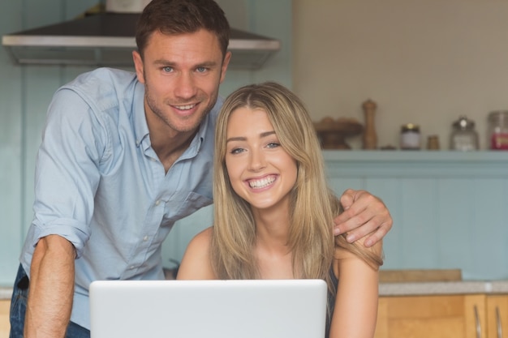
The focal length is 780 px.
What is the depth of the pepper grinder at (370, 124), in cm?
354.1
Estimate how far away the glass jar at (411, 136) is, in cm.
352.0
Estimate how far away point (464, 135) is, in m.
3.580
